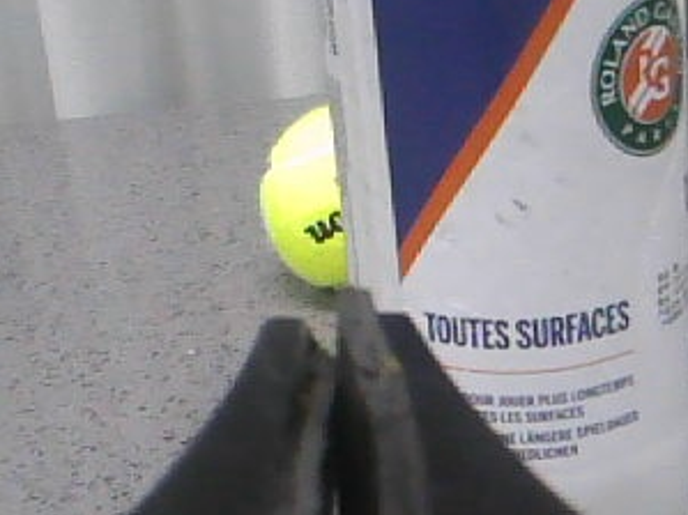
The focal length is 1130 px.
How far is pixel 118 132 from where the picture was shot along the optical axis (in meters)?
0.636

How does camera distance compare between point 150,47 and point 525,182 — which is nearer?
point 525,182

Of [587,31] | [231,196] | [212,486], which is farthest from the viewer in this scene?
[231,196]

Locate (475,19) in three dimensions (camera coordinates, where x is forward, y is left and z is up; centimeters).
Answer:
(19.2, -2.3, 4.1)

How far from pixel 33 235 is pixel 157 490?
42.4 centimetres

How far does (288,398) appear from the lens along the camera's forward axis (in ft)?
0.333

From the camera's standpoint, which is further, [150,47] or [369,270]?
[150,47]

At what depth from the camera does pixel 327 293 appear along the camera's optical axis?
1.324 ft

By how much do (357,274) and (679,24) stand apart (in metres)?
0.079

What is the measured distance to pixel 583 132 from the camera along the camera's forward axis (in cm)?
20.1

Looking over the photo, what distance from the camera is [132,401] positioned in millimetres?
350

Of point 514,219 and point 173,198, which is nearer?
point 514,219

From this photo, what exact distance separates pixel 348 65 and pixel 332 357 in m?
0.102

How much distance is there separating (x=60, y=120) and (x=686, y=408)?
0.507 m

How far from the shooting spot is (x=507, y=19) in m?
0.192

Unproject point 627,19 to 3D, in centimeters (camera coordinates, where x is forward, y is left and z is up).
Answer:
(19.6, -5.0, 4.2)

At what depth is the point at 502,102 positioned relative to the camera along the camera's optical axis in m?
0.198

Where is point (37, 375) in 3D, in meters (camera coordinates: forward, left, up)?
(0.372, 0.099, -0.038)

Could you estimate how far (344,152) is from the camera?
0.723 ft

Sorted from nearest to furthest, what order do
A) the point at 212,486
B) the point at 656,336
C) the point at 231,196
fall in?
the point at 212,486
the point at 656,336
the point at 231,196

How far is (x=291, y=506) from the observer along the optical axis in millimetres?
83

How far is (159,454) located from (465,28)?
174 mm

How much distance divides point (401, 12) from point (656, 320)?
79mm
